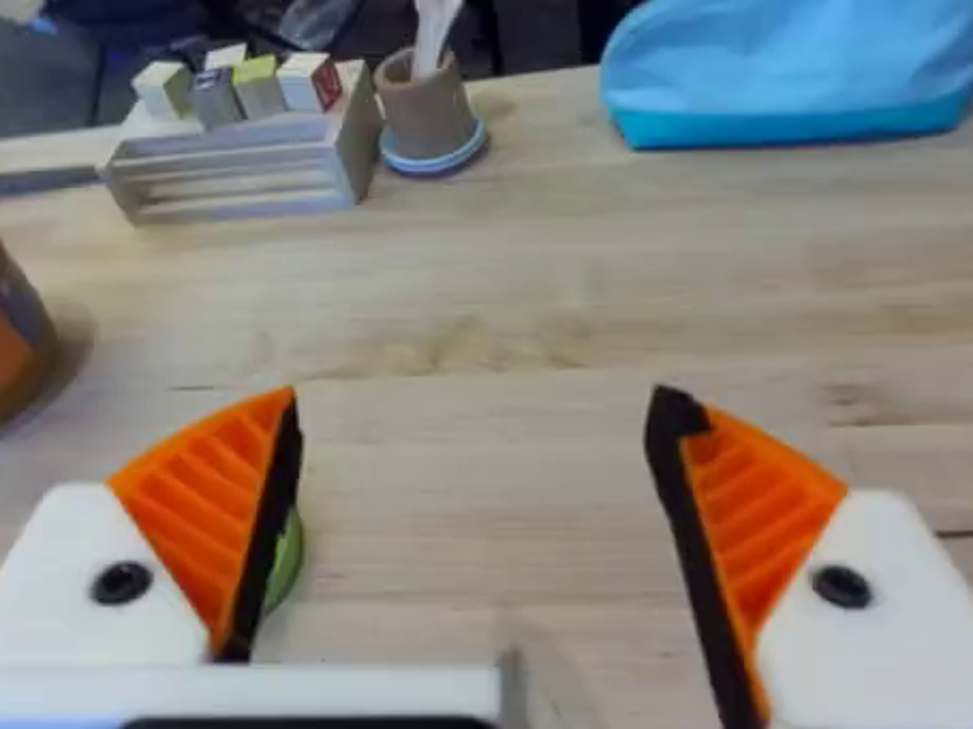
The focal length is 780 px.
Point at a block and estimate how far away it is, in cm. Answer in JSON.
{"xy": [309, 75], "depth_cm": 52.9}
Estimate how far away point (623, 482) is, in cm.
38.1
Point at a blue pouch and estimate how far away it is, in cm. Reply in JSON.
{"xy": [726, 71], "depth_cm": 49.7}
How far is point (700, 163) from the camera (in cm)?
52.0
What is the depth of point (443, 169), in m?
0.561
